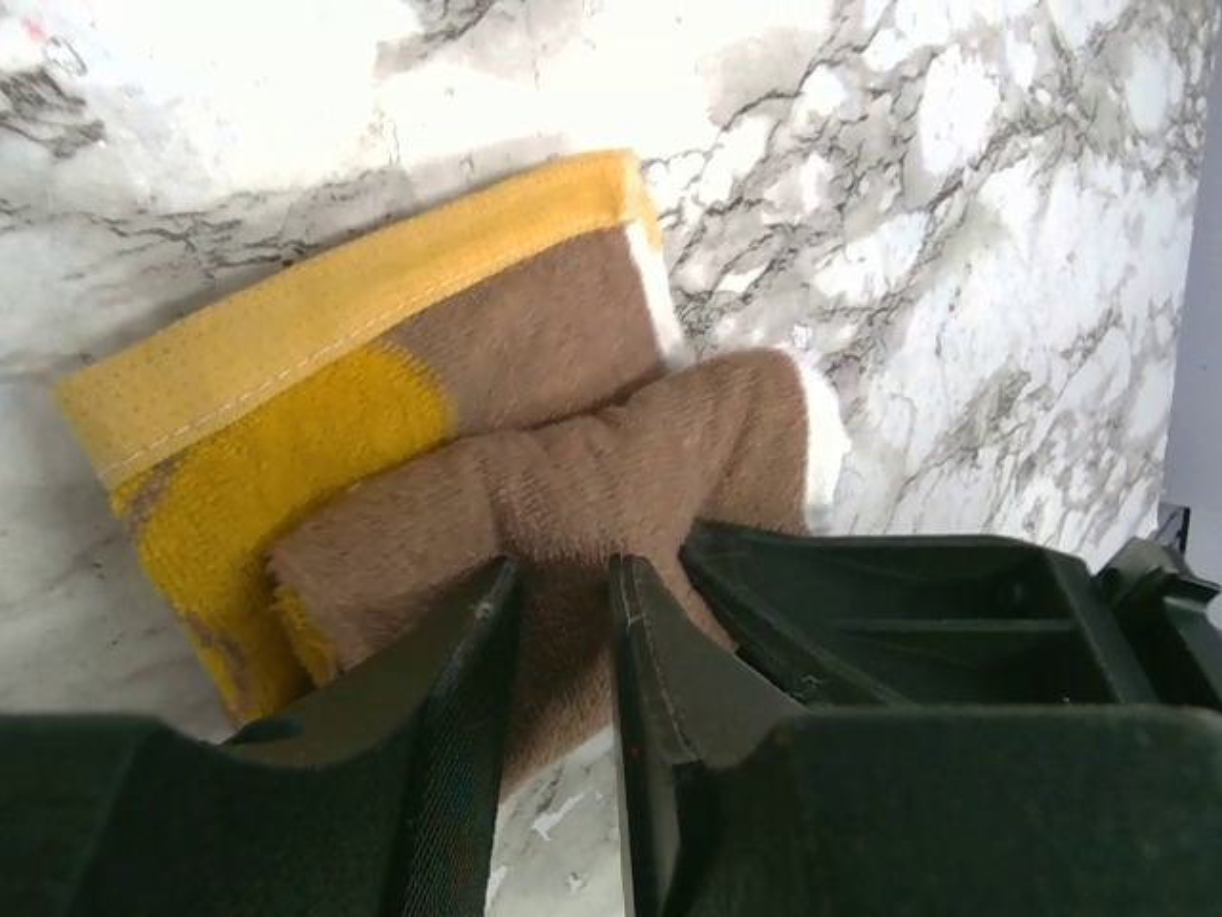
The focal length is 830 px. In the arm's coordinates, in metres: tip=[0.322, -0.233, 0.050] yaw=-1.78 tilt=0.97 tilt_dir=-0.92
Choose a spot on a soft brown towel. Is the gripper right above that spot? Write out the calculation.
Soft brown towel: pixel (564, 495)
Spot straight below the gripper: (551, 568)
Offset right in the picture ≈ 0.006 m
Offset up in the picture ≈ 0.012 m
Picture right, in the arm's axes = (cos(yaw), sin(yaw)) = (cos(-1.78), sin(-1.78)) = (-0.208, -0.978)
Picture up, in the arm's axes = (-sin(yaw), cos(yaw)) = (0.978, -0.208)
Move = offset right * picture right + offset up * picture up = 0.006 * (-0.208, -0.978) + 0.012 * (0.978, -0.208) = (0.010, -0.008) m
New position = tip + move = (0.322, -0.233) + (0.010, -0.008) = (0.332, -0.241) m
Distance to move = sqrt(0.010^2 + (-0.008)^2) = 0.013 m
Lined up (within 0.02 m)? 0.013 < 0.02, so yes
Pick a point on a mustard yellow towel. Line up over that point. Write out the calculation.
Mustard yellow towel: pixel (480, 319)
Spot straight below the gripper: (551, 568)
Offset right in the picture ≈ 0.002 m
Offset up in the picture ≈ 0.044 m
Picture right, in the arm's axes = (cos(yaw), sin(yaw)) = (cos(-1.78), sin(-1.78)) = (-0.208, -0.978)
Picture up, in the arm's axes = (-sin(yaw), cos(yaw)) = (0.978, -0.208)
Move = offset right * picture right + offset up * picture up = 0.002 * (-0.208, -0.978) + 0.044 * (0.978, -0.208) = (0.043, -0.011) m
New position = tip + move = (0.322, -0.233) + (0.043, -0.011) = (0.365, -0.244) m
Distance to move = sqrt(0.043^2 + (-0.011)^2) = 0.044 m
Lined up before the move (within 0.02 m)? 0.044 >= 0.02, so no
